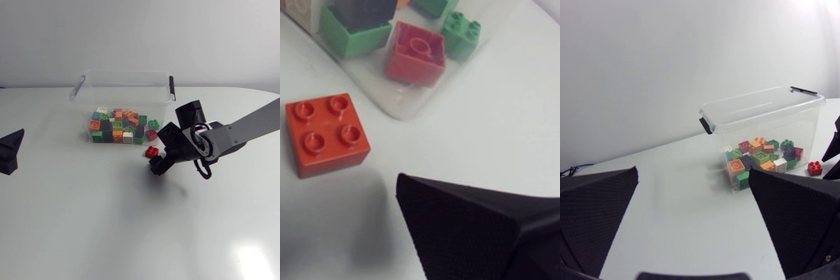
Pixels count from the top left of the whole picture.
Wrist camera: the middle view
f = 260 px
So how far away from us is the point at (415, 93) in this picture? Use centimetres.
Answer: The depth is 13 centimetres.
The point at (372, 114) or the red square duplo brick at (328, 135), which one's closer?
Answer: the red square duplo brick at (328, 135)
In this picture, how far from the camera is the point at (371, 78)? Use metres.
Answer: 0.14 metres, roughly.
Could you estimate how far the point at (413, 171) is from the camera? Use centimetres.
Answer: The camera is 14 centimetres from the point at (413, 171).
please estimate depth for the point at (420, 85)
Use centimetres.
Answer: The camera is 12 centimetres from the point at (420, 85).
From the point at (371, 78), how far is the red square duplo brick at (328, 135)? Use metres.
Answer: About 0.04 metres, straight-line.
